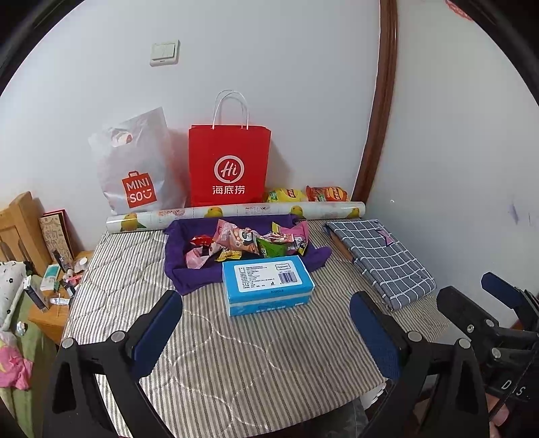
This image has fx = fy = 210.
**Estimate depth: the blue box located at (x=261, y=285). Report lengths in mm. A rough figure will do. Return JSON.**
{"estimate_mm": 346}

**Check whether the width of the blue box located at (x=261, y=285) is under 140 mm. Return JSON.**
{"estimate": true}

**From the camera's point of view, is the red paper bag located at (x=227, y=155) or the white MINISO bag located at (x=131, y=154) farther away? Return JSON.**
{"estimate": "red paper bag"}

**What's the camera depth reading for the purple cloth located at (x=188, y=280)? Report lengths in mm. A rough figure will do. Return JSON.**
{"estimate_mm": 381}

